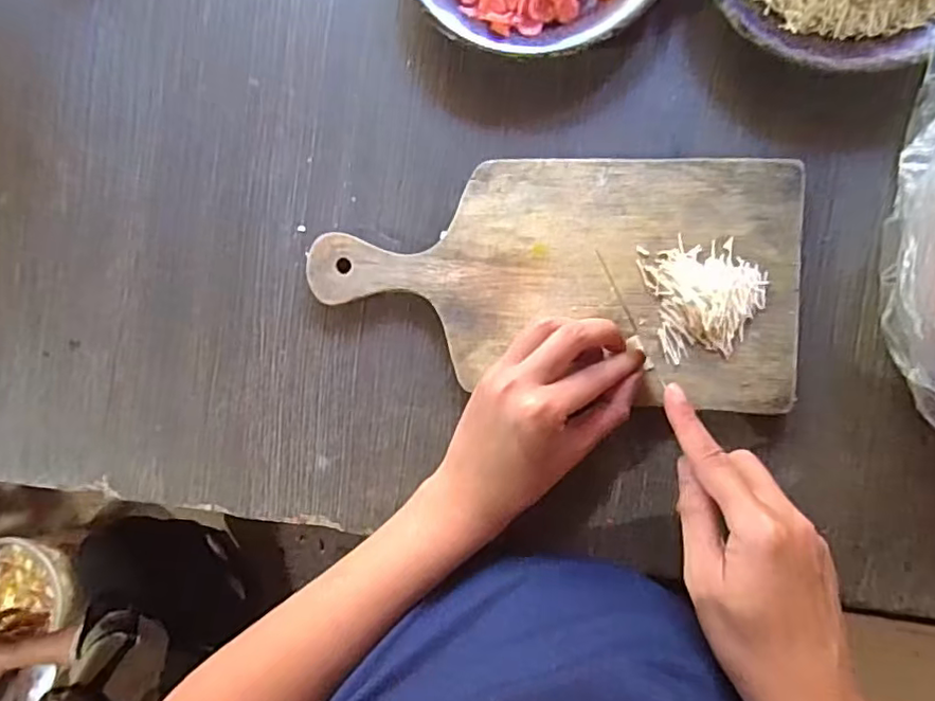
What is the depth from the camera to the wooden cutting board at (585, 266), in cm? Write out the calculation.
Opposite edges: (305, 278), (800, 278)
Physical size across the view ≈ 32.6 cm
Size in the image = 800 - 305 = 495 px
Focal length ≈ 630 px
Distance from the camera = focal length * physical size / size in the image = 630 * 32.6 / 495 = 41.5 cm
